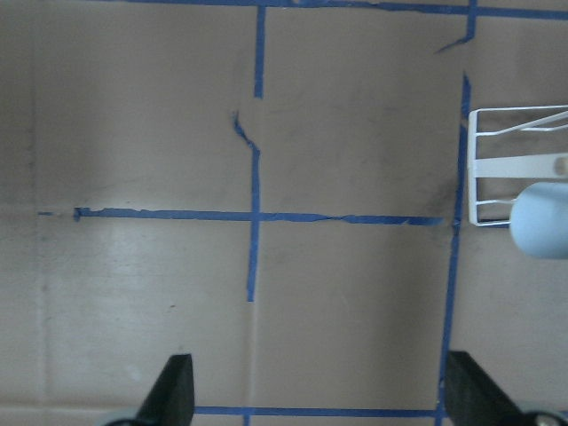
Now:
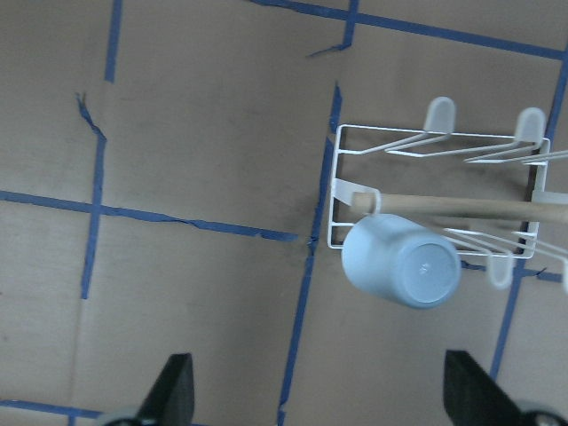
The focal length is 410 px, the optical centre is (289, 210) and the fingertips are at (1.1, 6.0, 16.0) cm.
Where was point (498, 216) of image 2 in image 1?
out of view
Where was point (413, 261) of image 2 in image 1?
out of view
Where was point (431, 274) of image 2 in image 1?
out of view
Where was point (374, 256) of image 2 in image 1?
[560, 219]
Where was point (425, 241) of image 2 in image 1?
out of view
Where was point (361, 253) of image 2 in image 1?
[542, 218]
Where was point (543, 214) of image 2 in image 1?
out of view
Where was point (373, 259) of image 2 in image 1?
[558, 222]
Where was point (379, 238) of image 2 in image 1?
[561, 202]
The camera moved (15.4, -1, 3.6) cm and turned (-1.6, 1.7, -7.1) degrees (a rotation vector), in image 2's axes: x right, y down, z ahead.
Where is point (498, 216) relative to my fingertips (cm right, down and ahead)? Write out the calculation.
Same point in image 1: out of view, so can't triangulate
Depth by eye ~ 27.8 cm
Right of the camera = (x - centre x) * depth / focal length = (498 - 289) * 27.8 / 410 = 14.2 cm
Down from the camera = (y - centre y) * depth / focal length = (216 - 210) * 27.8 / 410 = 0.4 cm
Offset = (right, down, depth) - fingertips = (14.2, 0.4, 27.8) - (1.1, 6.0, 16.0) = (13.1, -5.6, 11.8) cm
Between the fingers? no
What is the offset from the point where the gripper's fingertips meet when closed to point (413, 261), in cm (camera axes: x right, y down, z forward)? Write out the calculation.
Same point in image 1: out of view, so can't triangulate
Depth by eye ~ 29.4 cm
Right of the camera = (x - centre x) * depth / focal length = (413 - 289) * 29.4 / 410 = 8.9 cm
Down from the camera = (y - centre y) * depth / focal length = (261 - 210) * 29.4 / 410 = 3.7 cm
Offset = (right, down, depth) - fingertips = (8.9, 3.7, 29.4) - (1.1, 6.0, 16.0) = (7.8, -2.3, 13.4) cm
Between the fingers? no
